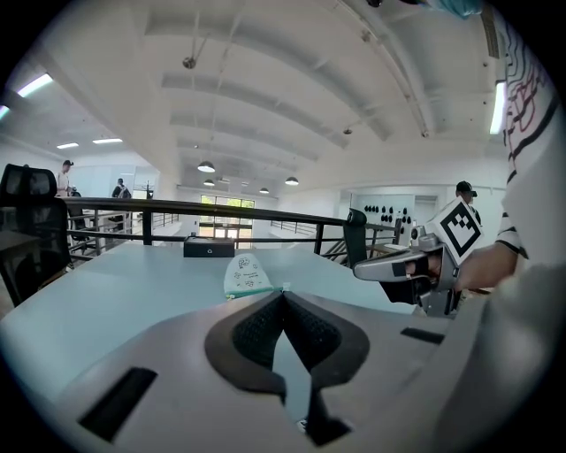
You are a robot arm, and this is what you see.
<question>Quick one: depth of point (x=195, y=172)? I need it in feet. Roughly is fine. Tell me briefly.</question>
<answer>The estimated depth of point (x=195, y=172) from the camera is 18 ft.</answer>
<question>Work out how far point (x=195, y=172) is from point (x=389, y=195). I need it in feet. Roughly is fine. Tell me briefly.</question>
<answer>The real-world distance between point (x=195, y=172) and point (x=389, y=195) is approximately 29 ft.</answer>
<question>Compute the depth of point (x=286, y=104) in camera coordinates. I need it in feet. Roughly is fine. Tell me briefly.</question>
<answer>From the viewpoint of this photo, point (x=286, y=104) is 9 ft away.</answer>
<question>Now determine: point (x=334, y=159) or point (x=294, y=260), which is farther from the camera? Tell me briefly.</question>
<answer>Depth comparison of point (x=334, y=159) and point (x=294, y=260): the farther is point (x=334, y=159).</answer>
